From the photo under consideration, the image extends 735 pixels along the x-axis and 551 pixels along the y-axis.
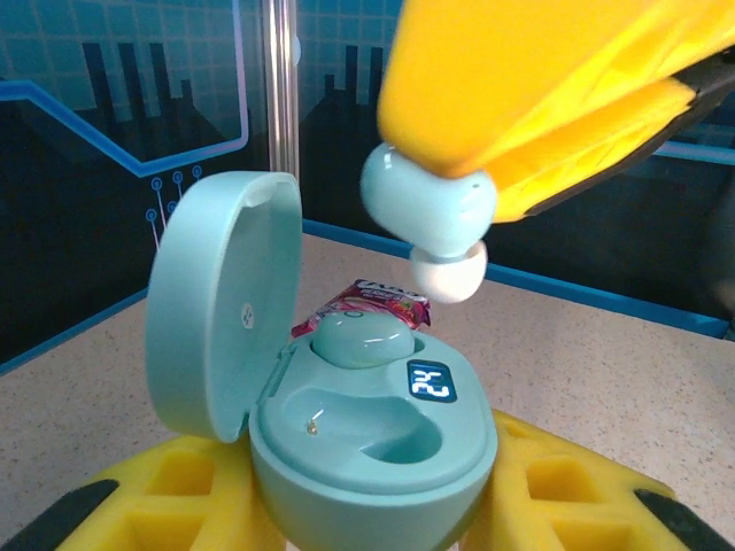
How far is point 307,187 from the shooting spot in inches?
33.07

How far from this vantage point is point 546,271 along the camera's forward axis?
698 millimetres

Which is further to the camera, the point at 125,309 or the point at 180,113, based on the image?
the point at 180,113

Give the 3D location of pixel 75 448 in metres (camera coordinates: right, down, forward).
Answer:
(-0.247, 0.146, 0.373)

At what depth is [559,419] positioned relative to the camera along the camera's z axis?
427mm

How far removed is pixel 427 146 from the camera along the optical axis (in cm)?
6.0

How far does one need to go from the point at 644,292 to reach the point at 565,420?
32.5cm

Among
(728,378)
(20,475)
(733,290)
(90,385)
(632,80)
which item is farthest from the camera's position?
(733,290)

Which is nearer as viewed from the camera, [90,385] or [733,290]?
[90,385]

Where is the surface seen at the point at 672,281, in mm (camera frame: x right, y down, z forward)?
(428, 10, 622)

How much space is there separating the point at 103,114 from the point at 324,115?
348 mm

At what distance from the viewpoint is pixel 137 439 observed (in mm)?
384

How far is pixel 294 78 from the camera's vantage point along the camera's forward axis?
0.746 meters

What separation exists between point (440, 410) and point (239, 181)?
0.149 ft

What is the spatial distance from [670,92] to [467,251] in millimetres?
55

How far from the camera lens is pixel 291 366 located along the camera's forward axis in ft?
0.262

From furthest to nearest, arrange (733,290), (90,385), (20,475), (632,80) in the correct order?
(733,290) → (90,385) → (20,475) → (632,80)

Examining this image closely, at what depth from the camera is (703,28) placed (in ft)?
0.202

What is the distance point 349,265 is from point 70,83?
1.339ft

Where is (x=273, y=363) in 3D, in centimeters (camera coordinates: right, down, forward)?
(-1.8, 1.7, 8.5)

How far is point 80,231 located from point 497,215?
0.569 meters

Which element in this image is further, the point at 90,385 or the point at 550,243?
the point at 550,243

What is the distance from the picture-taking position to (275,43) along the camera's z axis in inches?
27.96
